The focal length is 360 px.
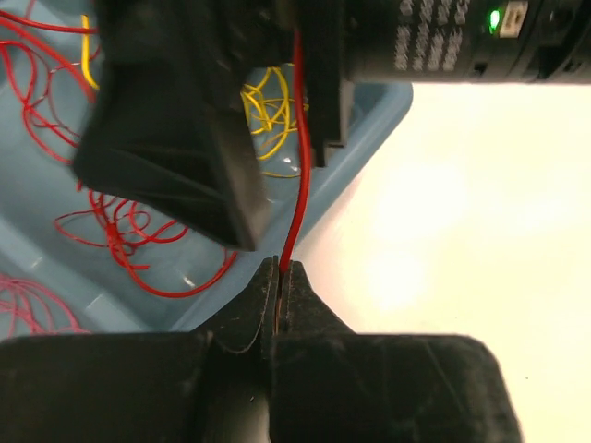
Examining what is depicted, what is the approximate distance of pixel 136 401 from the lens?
3.1 centimetres

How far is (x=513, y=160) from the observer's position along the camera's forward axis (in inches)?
14.46

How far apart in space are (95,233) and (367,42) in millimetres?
251

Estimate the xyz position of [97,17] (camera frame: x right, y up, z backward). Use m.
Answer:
(-0.039, 0.041, -0.070)

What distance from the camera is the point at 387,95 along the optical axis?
0.254 metres

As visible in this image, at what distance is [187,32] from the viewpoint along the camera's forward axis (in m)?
0.063

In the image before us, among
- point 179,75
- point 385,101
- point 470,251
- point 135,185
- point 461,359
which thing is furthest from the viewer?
point 470,251

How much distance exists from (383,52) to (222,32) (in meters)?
0.051

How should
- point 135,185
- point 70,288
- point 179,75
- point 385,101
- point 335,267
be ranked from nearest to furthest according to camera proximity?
point 179,75 < point 135,185 < point 70,288 < point 385,101 < point 335,267

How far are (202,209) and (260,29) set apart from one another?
5.9 centimetres

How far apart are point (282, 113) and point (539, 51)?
244mm

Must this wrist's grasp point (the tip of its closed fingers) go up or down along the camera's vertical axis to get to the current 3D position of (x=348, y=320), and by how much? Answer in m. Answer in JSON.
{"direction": "down", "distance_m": 0.062}

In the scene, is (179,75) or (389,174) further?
(389,174)

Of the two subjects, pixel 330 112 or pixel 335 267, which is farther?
pixel 335 267

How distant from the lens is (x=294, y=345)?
1.34 inches

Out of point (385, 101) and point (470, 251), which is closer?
point (385, 101)

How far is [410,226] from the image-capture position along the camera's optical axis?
0.331 m

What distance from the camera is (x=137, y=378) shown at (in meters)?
0.032

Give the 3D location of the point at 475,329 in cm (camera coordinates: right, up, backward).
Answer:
(15.7, -9.1, -31.7)

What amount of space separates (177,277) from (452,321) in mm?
235

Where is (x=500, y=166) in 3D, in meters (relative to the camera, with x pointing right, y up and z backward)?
(0.204, 0.061, -0.363)

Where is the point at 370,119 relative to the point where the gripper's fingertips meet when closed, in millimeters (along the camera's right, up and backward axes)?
(55, 89, -97)

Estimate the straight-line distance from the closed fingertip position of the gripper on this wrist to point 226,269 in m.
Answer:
0.103

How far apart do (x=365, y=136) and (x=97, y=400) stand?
231mm

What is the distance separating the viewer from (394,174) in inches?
13.41

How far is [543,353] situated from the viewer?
1.058 ft

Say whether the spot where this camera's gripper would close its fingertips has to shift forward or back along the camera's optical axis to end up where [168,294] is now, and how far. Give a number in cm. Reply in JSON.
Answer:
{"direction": "forward", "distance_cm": 10.5}
